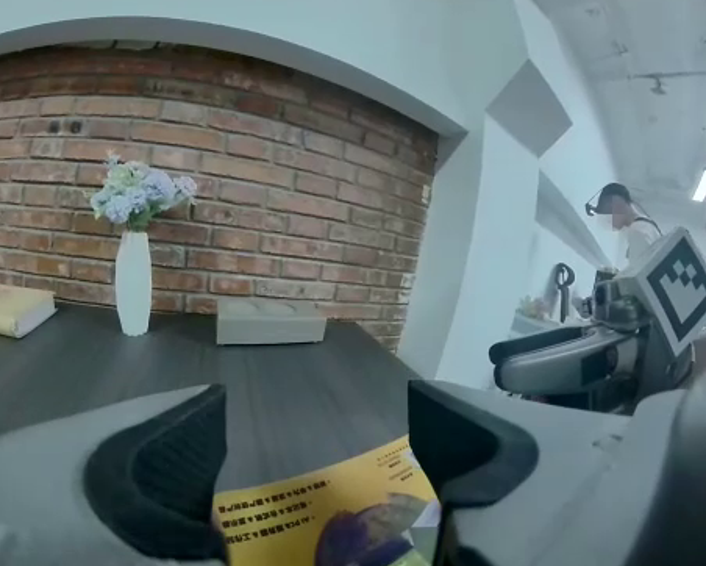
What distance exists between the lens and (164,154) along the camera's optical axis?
40.0 centimetres

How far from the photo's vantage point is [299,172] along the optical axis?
22.37 inches

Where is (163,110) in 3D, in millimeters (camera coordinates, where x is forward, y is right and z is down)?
(367, -433, -410)

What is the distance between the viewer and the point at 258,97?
46.6 cm

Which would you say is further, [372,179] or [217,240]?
[372,179]

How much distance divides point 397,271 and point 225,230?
54.8cm

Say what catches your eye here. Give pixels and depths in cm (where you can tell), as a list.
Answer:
- flat grey box (270, 329): 47.5 cm
- book (0, 310)

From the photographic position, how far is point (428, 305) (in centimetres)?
79.1

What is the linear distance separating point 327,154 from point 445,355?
702mm

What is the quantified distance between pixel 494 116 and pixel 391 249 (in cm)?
54.6

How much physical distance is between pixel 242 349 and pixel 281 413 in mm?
190

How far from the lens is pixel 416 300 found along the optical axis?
33.12 inches

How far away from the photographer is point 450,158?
0.718 metres

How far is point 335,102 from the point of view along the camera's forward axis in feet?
1.839

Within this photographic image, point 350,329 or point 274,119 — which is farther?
point 350,329

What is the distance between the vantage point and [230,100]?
0.437 meters

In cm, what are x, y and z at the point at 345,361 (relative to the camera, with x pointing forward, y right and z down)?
(50.0, -1.3, 17.0)

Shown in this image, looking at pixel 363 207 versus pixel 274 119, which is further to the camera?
pixel 363 207
